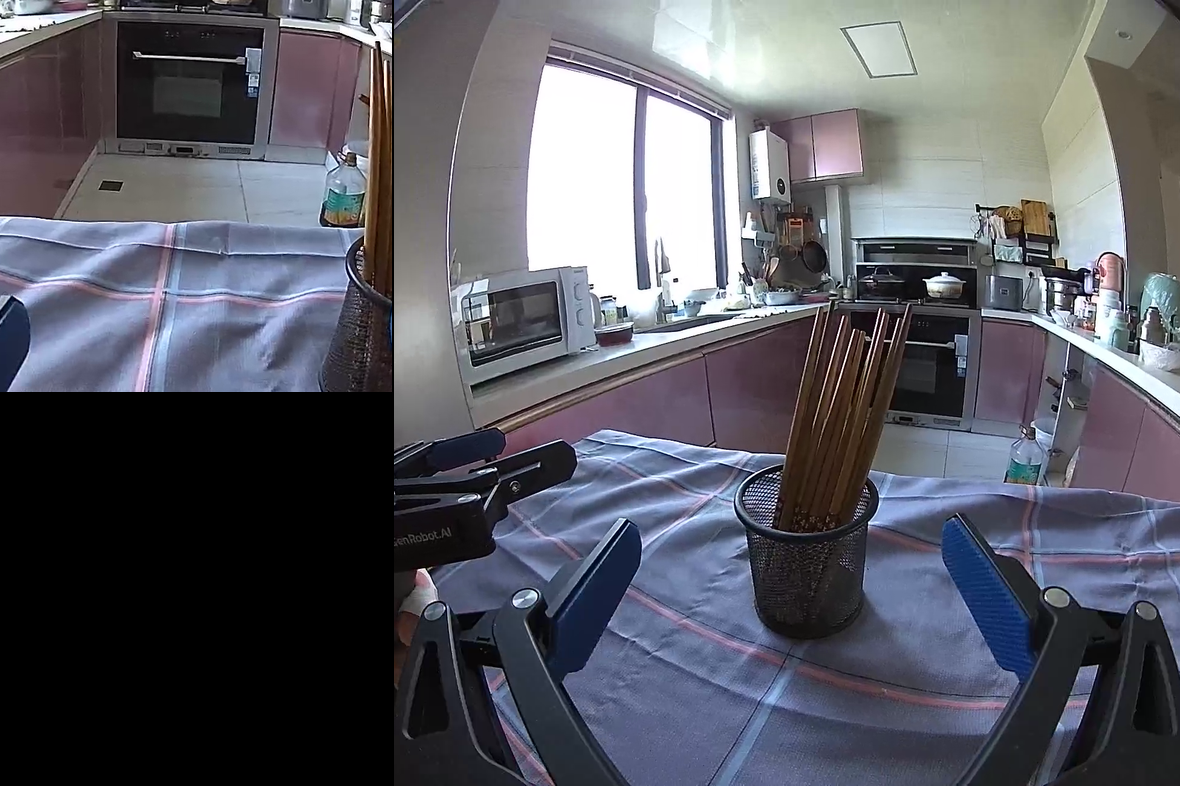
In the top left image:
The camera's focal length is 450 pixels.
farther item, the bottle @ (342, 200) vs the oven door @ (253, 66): oven door
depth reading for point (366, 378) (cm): 23
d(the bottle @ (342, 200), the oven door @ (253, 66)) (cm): 86
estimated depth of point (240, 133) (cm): 235
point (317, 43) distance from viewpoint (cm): 210
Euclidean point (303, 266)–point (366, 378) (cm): 16
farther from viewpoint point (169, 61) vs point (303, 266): point (169, 61)
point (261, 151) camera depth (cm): 240
